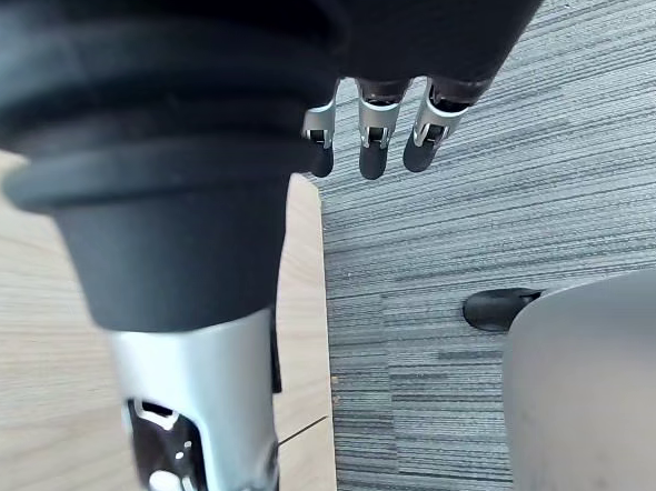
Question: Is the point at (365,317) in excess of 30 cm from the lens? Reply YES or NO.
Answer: YES

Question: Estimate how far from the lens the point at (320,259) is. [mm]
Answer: 676 mm

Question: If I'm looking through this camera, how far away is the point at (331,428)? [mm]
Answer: 624 mm

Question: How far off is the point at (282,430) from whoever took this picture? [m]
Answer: 0.475 m

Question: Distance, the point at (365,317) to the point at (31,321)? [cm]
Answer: 51.6 cm

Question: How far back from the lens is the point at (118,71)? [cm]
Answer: 4.2 cm

